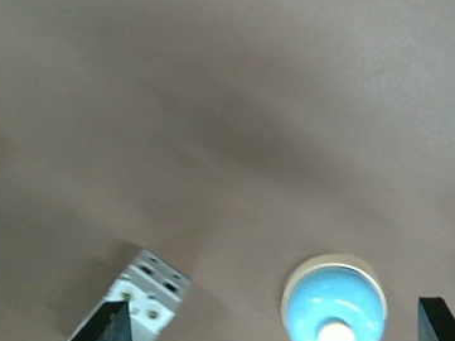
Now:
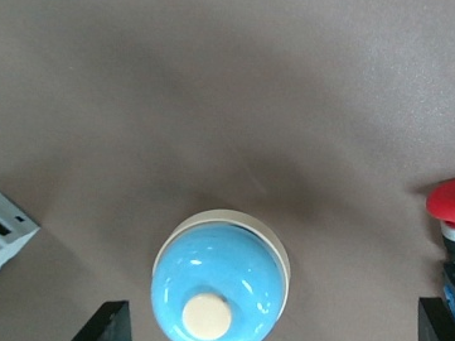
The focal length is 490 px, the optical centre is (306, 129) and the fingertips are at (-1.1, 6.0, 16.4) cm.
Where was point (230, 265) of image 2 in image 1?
[344, 298]
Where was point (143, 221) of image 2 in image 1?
[267, 269]
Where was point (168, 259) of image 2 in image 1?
[298, 299]
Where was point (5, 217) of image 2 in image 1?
[169, 277]
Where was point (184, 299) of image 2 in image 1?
[317, 328]
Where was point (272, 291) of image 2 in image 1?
[376, 312]
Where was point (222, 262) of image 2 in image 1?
[338, 297]
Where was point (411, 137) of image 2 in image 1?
out of view
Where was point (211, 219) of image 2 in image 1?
[322, 264]
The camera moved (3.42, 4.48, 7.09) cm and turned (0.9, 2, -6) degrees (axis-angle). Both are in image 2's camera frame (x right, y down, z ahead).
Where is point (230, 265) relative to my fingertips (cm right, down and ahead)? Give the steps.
Same point in image 1: (344, 298)
Lens distortion: small
With the camera's turn undone = (344, 298) rotated by (-0.9, -2, 6) degrees = (309, 309)
Parallax in x = 309 - 230 = 79 px
Pixels from centre = 309 - 306 = 3 px
Depth = (focal length * move right - pixels from centre * move ahead) / parallax = (490 * 3.42 - 3 * 7.09) / 79 = (1675.8 - 21.27) / 79 = 1654.53 / 79 = 20.9 cm
Right of the camera = (x - centre x) * depth / focal length = (230 - 306) * 20.9 / 490 = -3.2 cm
Down from the camera = (y - centre y) * depth / focal length = (265 - 129) * 20.9 / 490 = 5.8 cm
Offset = (right, down, depth) - fingertips = (-3.2, 5.8, 20.9) - (-1.1, 6.0, 16.4) = (-2.1, -0.2, 4.5) cm
Would closing now pinch that exact spot? no
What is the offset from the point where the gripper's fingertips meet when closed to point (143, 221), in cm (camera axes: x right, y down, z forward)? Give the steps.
Same point in image 1: (267, 269)
Lens distortion: small
With the camera's turn undone = (267, 269) rotated by (-0.9, -2, 6) degrees = (235, 272)
Parallax in x = 235 - 143 = 92 px
Pixels from centre = 235 - 306 = -71 px
Depth = (focal length * move right - pixels from centre * move ahead) / parallax = (490 * 3.42 - (-71) * 7.09) / 92 = (1675.8 - (-503.39)) / 92 = 2179.19 / 92 = 23.7 cm
Right of the camera = (x - centre x) * depth / focal length = (143 - 306) * 23.7 / 490 = -7.9 cm
Down from the camera = (y - centre y) * depth / focal length = (221 - 129) * 23.7 / 490 = 4.4 cm
Offset = (right, down, depth) - fingertips = (-7.9, 4.4, 23.7) - (-1.1, 6.0, 16.4) = (-6.8, -1.6, 7.3) cm
Would closing now pinch that exact spot? no
